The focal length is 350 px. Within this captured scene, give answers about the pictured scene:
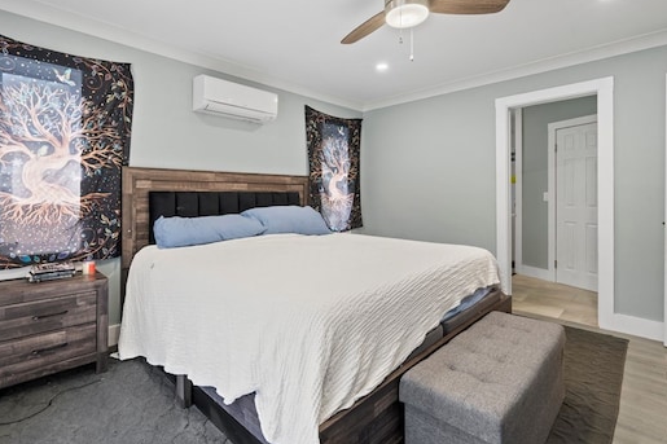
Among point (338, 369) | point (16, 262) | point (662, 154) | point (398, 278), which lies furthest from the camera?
point (662, 154)

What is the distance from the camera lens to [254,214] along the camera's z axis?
3.19m

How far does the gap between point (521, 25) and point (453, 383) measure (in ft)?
8.80

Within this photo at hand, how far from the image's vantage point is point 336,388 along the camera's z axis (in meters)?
1.28

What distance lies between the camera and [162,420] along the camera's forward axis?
5.93ft

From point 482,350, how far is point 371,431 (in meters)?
0.69

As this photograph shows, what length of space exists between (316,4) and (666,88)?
285 cm

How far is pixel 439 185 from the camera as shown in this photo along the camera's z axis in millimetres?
4330

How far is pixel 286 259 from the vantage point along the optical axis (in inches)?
83.9

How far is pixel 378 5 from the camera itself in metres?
2.33

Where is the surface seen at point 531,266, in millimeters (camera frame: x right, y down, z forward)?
(2849, 622, 5282)

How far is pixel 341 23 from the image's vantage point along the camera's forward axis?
2.57 meters

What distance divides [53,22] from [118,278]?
75.5 inches

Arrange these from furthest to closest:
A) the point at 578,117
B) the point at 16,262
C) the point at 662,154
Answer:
the point at 578,117 > the point at 662,154 > the point at 16,262

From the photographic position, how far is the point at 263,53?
3.08 metres

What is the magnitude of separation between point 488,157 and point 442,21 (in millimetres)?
1785

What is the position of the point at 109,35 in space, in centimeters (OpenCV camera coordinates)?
(-174, -145, 248)

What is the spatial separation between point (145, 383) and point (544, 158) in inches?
212

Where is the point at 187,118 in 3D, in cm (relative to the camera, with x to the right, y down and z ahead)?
(-134, -95, 301)

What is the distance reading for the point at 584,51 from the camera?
10.5 feet

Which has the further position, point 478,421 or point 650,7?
point 650,7

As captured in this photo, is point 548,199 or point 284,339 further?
point 548,199

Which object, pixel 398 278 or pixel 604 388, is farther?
pixel 604 388
